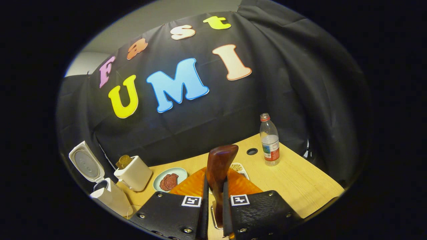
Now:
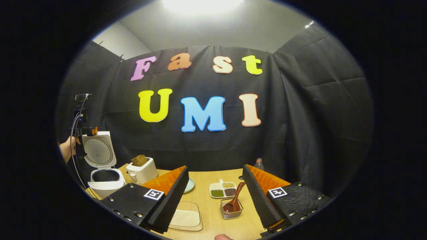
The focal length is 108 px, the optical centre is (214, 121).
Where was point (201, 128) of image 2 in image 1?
[179, 101]
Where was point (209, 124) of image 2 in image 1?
[186, 93]
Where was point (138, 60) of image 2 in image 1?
[101, 67]
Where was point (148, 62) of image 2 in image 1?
[110, 64]
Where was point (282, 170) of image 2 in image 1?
[303, 128]
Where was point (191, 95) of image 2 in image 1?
[156, 70]
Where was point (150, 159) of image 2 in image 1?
[135, 157]
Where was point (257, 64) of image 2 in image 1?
[222, 21]
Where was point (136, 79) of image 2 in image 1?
[103, 83]
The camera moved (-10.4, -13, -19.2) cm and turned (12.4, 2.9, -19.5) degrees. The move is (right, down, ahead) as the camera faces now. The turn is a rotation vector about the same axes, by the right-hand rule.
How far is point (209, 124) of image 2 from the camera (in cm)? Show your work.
Same point in image 1: (186, 93)
Lens distortion: too large to triangulate
Estimated depth: about 80.2 cm
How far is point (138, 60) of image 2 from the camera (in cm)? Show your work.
Same point in image 1: (101, 67)
Lens distortion: too large to triangulate
Estimated depth: about 72.4 cm
